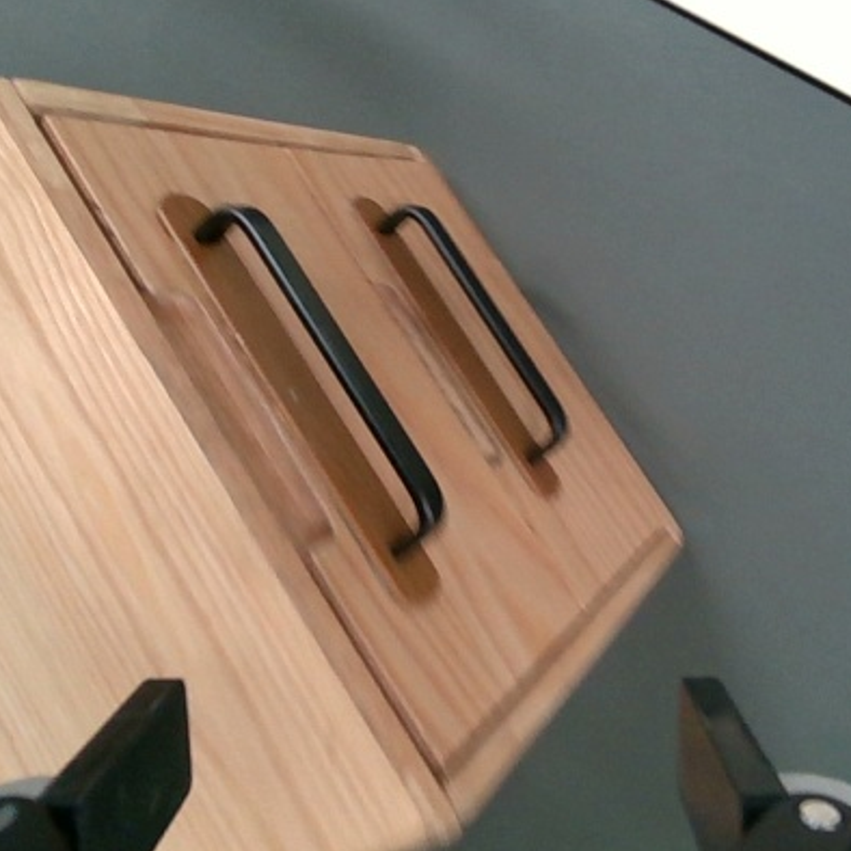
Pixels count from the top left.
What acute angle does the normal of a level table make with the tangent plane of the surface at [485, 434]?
approx. 0°
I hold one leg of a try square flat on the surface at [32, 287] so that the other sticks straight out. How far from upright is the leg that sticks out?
approx. 5°
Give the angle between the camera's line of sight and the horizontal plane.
approx. 56°
